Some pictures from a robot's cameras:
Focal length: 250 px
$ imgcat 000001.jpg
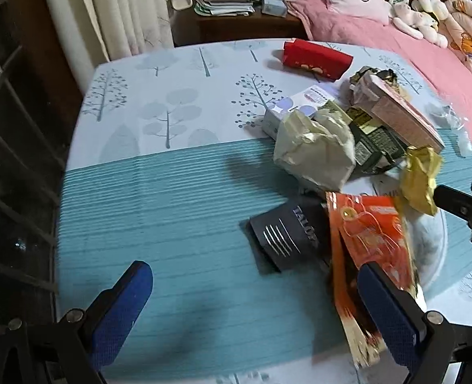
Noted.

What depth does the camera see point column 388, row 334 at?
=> roughly 0.070 m
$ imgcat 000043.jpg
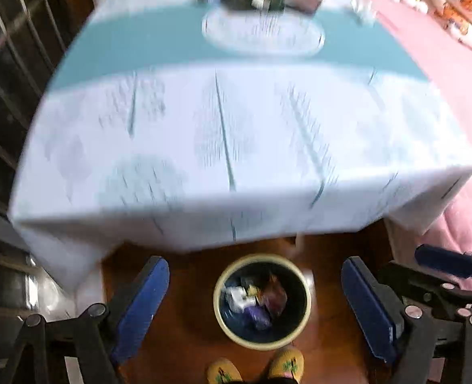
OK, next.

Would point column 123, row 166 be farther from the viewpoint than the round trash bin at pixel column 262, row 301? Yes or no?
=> no
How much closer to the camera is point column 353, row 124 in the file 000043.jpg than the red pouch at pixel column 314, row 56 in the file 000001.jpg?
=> 0.048 m
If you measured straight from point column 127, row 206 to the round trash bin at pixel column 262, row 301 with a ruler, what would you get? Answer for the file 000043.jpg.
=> roughly 0.639 m
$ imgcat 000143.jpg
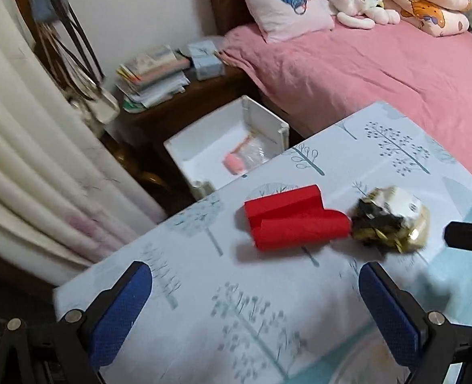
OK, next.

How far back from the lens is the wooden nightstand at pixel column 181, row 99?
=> roughly 0.809 m
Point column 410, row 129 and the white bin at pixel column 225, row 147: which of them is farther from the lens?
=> the white bin at pixel column 225, row 147
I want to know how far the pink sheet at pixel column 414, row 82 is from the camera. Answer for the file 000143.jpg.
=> roughly 0.593 m
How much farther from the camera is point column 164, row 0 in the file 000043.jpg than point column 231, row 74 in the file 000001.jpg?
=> 0.055 m
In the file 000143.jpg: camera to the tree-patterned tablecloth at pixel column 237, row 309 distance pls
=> roughly 0.249 m
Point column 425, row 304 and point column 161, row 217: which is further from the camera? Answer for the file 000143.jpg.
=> point column 161, row 217
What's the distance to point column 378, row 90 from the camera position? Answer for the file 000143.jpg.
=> roughly 0.583 m
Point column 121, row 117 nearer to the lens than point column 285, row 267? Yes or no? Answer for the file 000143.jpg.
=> no
